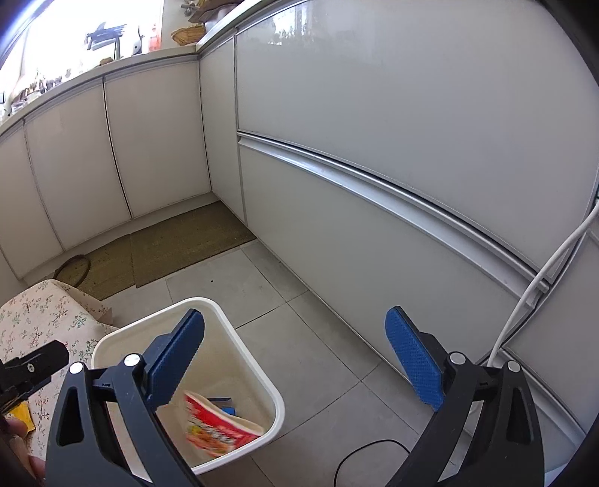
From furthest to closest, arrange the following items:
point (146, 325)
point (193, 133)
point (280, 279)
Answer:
point (193, 133), point (280, 279), point (146, 325)

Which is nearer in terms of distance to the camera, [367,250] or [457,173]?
[457,173]

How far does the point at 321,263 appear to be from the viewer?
0.473m

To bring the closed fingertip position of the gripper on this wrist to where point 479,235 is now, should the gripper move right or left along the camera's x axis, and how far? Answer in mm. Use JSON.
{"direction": "right", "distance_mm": 195}

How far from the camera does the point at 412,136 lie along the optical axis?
21.7 centimetres

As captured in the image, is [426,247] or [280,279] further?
[280,279]

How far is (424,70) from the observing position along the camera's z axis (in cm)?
16.3

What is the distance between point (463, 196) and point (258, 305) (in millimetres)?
558

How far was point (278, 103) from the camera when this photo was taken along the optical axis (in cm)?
38.8

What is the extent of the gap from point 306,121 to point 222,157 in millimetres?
487

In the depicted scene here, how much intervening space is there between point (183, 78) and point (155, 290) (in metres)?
0.809

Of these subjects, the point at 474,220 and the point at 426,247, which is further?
the point at 426,247

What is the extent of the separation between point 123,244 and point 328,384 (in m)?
0.983

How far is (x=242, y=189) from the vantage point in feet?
2.268

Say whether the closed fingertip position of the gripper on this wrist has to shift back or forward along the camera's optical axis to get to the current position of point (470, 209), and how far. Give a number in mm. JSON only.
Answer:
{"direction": "forward", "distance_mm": 61}

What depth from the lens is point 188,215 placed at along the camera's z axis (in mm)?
1002

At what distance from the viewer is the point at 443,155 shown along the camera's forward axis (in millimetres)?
196

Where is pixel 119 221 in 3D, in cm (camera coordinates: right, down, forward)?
(-77.0, -11.6, 79.7)

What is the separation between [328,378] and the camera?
457 mm

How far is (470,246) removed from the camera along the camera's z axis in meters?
0.203

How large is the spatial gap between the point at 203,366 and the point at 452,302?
421 mm

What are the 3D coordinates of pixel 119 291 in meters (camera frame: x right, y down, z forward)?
(-0.612, 0.151, 0.626)

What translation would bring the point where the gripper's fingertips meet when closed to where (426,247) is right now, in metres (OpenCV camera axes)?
(0.163, -0.037, 0.125)

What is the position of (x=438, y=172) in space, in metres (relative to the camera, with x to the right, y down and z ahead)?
(0.159, -0.083, 0.208)

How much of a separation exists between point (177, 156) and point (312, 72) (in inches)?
29.93

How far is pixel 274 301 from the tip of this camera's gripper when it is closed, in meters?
0.526

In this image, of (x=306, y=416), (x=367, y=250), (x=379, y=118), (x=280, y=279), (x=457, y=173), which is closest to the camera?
(x=457, y=173)
